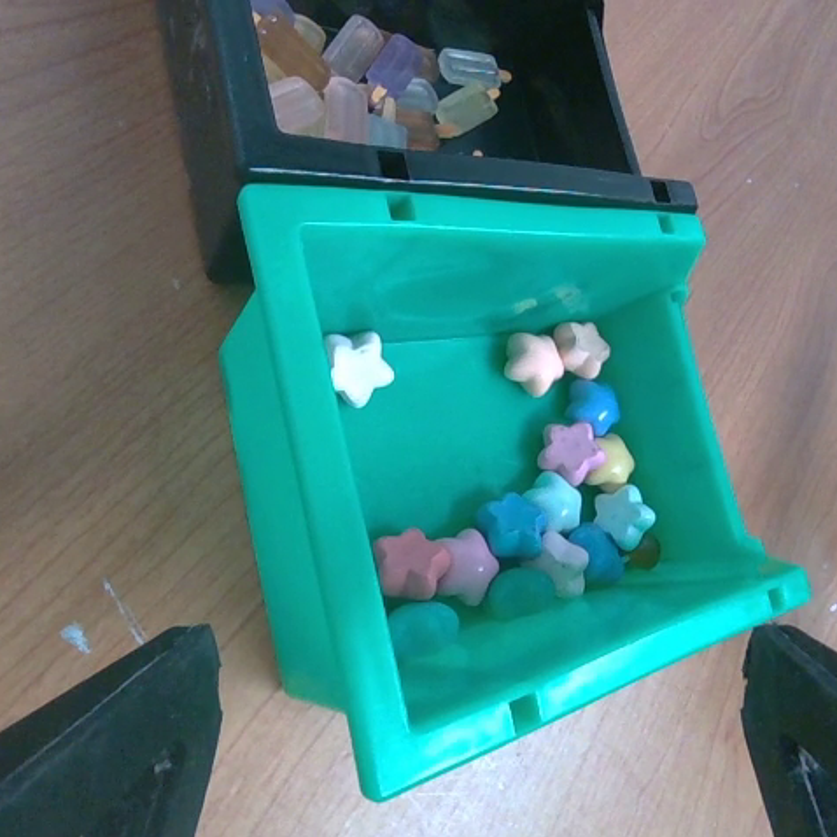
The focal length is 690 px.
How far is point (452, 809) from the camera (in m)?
0.207
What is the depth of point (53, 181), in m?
0.189
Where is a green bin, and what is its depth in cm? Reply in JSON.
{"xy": [447, 275], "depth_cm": 18.6}
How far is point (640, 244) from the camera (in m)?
0.200
